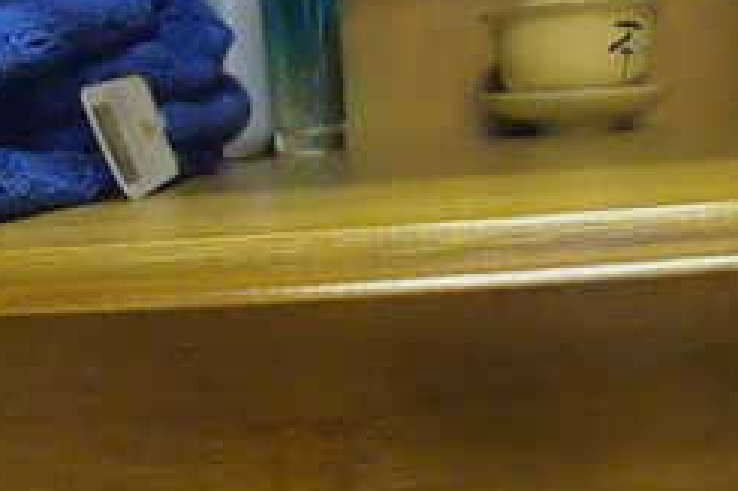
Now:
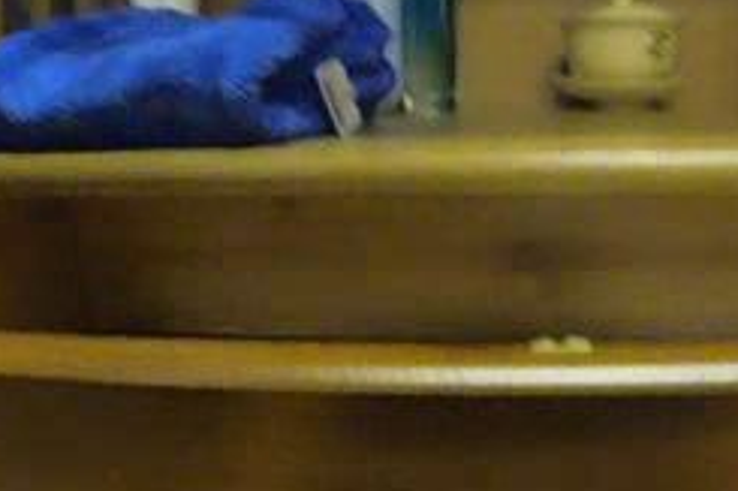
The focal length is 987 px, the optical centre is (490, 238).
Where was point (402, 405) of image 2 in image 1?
moved
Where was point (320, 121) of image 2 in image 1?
[93, 178]
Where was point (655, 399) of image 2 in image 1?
moved
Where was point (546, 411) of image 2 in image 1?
moved
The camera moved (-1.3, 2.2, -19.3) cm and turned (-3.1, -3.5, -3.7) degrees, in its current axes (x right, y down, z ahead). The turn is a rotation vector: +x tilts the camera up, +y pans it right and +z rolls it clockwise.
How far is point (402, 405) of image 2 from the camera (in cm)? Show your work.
Match in image 1: it moved, so can't triangulate
Depth by eye: about 14.8 cm
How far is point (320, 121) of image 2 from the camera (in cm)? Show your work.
Match in image 1: (93, 178)
Lens distortion: too large to triangulate
Depth by eye: about 45.9 cm
